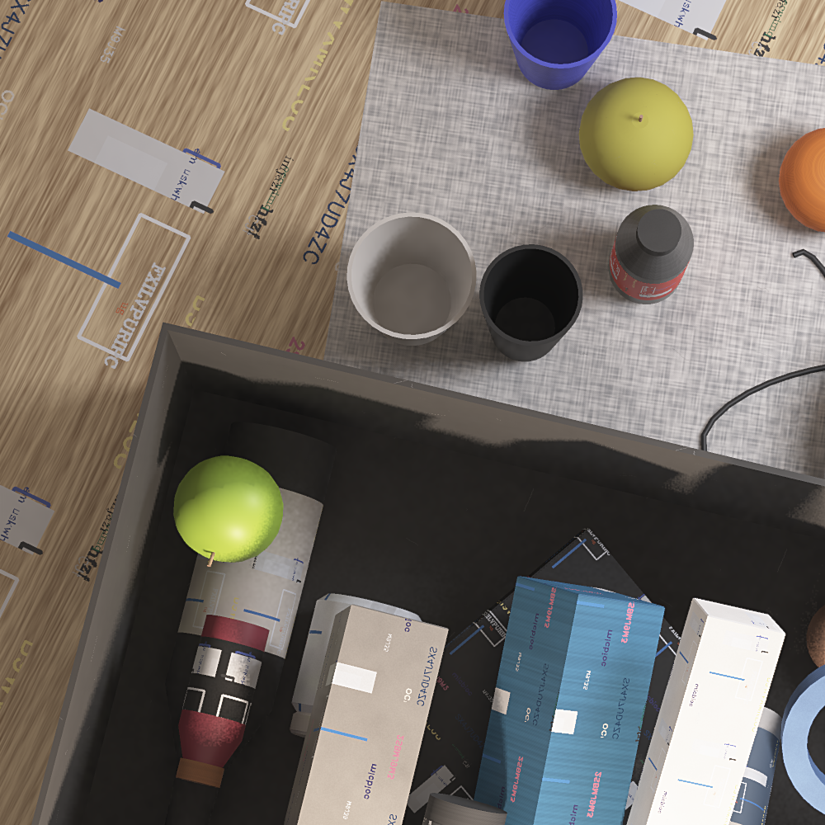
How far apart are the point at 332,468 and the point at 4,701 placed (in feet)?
0.929

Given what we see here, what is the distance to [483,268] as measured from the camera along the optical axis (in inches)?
79.81

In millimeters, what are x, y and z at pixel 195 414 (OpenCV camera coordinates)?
(-154, 1, 2007)

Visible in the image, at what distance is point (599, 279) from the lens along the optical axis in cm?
202.6

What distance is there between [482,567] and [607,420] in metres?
0.139

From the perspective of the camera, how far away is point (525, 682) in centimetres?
180.7

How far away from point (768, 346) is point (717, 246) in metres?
0.081

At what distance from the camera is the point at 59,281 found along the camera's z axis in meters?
2.027

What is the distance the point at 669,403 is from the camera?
2011 mm

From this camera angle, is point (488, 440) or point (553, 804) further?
point (488, 440)

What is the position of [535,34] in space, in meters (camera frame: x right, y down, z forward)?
(0.089, -0.276, 2.052)

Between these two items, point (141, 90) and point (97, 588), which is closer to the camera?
point (97, 588)

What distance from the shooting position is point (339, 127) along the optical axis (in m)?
2.045

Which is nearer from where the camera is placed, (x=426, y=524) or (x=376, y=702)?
(x=376, y=702)

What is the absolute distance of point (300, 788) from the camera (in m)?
1.808

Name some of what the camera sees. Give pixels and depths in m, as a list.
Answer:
- bottle (219, 697): 1.854 m

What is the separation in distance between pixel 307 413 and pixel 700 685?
398mm

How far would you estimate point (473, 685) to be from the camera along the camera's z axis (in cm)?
187.5
